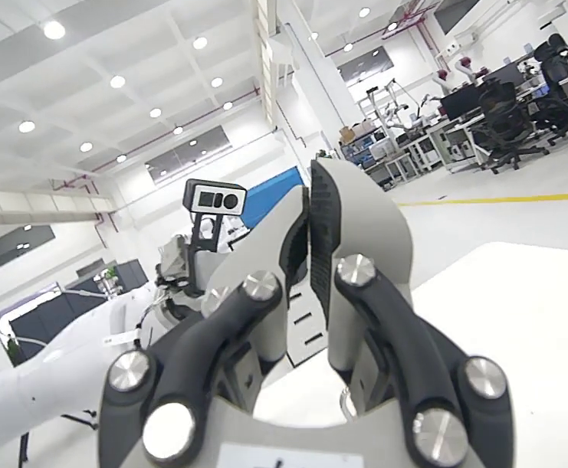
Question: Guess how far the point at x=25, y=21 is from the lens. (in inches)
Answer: 128.0 in

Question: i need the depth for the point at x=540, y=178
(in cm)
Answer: 334.2 cm

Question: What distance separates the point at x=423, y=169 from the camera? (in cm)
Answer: 628.4 cm

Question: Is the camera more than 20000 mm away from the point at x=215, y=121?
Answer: no

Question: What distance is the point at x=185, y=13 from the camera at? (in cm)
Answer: 436.6 cm

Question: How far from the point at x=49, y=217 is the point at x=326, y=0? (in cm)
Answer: 580.0 cm

